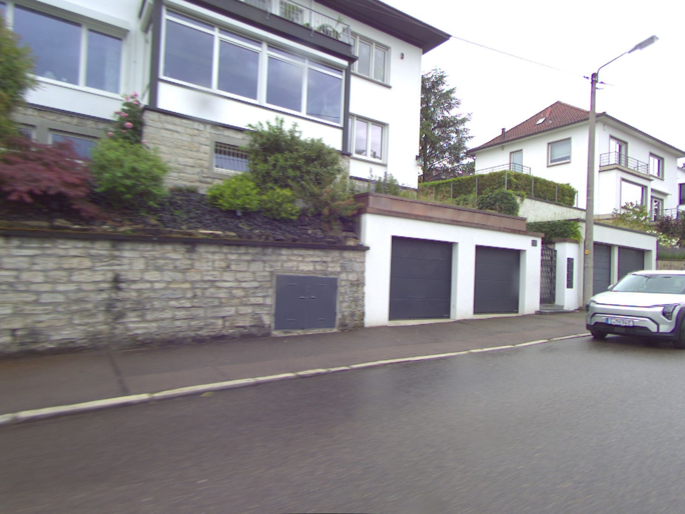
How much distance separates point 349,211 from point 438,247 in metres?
2.98

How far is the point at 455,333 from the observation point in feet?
31.3

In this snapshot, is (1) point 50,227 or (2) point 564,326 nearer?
(1) point 50,227

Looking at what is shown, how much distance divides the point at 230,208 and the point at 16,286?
3996mm

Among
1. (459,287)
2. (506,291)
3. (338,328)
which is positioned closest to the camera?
(338,328)

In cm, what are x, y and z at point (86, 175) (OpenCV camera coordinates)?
(-447, -137, 722)

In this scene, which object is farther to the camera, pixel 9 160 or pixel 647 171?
pixel 647 171

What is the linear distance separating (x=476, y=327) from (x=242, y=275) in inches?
225

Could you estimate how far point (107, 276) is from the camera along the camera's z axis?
6917mm

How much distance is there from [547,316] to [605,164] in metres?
20.4

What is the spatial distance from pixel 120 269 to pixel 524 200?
16.6m

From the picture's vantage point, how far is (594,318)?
9.51m

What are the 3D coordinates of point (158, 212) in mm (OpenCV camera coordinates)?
(-3466, -802, 7847)

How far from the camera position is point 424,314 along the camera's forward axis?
1154 cm

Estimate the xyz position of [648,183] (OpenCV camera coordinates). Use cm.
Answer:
(2275, -521, 3205)

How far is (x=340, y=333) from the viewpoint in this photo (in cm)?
898

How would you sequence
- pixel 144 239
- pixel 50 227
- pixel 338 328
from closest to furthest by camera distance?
pixel 50 227, pixel 144 239, pixel 338 328

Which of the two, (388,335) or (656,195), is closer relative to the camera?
(388,335)

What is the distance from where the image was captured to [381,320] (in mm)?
10393

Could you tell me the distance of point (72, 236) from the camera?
668 centimetres

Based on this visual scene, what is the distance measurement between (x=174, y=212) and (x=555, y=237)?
1297cm

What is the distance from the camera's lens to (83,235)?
267 inches

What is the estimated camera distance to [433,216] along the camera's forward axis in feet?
37.2
